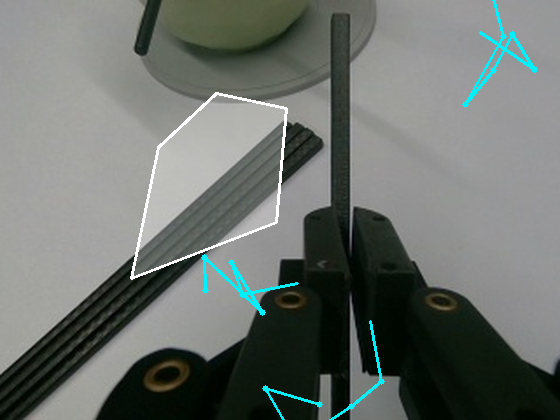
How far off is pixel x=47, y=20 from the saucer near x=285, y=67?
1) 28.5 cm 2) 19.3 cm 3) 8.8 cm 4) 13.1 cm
2)
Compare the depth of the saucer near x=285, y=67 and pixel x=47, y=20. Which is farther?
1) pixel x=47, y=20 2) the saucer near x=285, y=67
1)
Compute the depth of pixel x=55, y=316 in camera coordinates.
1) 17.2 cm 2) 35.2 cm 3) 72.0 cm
1)
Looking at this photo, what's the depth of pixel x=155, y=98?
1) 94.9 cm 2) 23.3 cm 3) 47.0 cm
2)
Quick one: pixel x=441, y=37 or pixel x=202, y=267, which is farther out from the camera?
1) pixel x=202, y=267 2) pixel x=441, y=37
2)
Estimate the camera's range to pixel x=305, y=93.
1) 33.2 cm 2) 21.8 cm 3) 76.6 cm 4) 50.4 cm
2)
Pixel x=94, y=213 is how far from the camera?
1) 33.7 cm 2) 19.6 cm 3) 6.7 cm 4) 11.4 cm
2)
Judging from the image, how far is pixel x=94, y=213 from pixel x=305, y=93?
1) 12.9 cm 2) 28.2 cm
1)
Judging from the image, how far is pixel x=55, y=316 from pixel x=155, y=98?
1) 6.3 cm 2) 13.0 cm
2)
